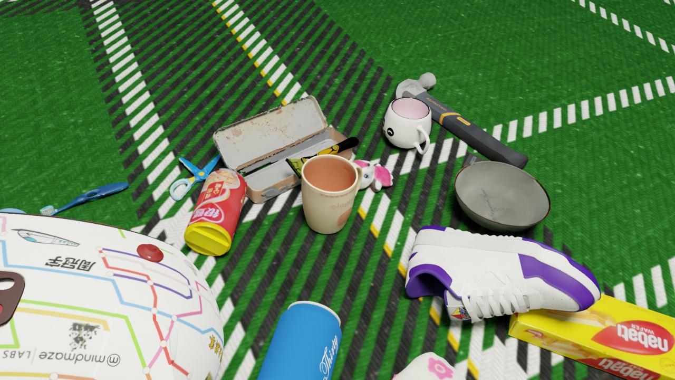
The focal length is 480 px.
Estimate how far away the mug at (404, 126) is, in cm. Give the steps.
Edges: (407, 97), (407, 148)
Actual span ≈ 9.5 cm
Span in the image = 148 − 97 = 51 px
Distance from the camera = focal length × actual span / span in the image = 480 × 9.5 / 51 = 89.4 cm
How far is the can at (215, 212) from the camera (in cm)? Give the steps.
Edges: (230, 169), (202, 254)
Actual span ≈ 13.3 cm
Span in the image = √((230 − 202)² + (254 − 169)²) = 89 px
Distance from the camera = focal length × actual span / span in the image = 480 × 13.3 / 89 = 71.7 cm
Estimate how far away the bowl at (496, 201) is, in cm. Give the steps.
Edges: (455, 196), (549, 196)
Actual span ≈ 15.1 cm
Span in the image = 549 − 455 = 94 px
Distance from the camera = focal length × actual span / span in the image = 480 × 15.1 / 94 = 77.1 cm
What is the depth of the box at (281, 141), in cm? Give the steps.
Edges: (226, 166), (325, 117)
Actual span ≈ 19.4 cm
Span in the image = √((325 − 226)² + (166 − 117)²) = 110 px
Distance from the camera = focal length × actual span / span in the image = 480 × 19.4 / 110 = 84.7 cm
